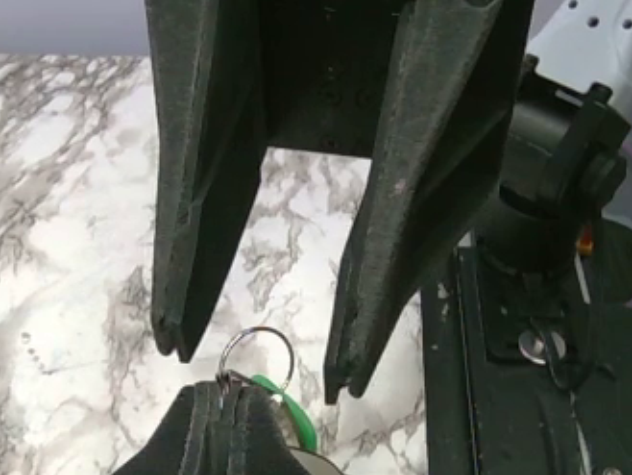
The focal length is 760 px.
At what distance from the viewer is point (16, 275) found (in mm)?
549

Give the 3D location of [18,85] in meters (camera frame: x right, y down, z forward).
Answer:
(-0.292, -0.149, 0.734)

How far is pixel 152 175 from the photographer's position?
2.089ft

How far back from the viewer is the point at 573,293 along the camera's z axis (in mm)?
540

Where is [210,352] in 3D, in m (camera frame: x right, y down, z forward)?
(-0.072, 0.078, 0.501)

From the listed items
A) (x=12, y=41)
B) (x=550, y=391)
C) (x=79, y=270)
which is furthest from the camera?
(x=12, y=41)

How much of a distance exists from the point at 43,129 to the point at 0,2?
0.184 meters

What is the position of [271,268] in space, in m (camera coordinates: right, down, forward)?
(-0.033, 0.023, 0.561)

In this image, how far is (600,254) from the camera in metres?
0.575

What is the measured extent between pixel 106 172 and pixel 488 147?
0.518m

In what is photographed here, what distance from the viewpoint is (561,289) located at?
0.539 meters

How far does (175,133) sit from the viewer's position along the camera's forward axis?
15.2cm

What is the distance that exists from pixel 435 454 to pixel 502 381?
71mm

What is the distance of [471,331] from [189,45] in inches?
15.93

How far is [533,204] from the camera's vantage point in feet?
1.631

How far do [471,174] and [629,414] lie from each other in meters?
0.364

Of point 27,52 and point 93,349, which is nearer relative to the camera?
point 93,349

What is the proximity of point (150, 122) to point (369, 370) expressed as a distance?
58.1 centimetres

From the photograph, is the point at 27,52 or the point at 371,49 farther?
the point at 27,52

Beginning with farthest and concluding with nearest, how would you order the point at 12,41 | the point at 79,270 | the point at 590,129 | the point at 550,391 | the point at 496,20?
the point at 12,41
the point at 79,270
the point at 550,391
the point at 590,129
the point at 496,20

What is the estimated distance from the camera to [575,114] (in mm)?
451

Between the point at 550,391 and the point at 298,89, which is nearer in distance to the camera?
the point at 298,89

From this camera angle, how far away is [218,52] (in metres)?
0.155
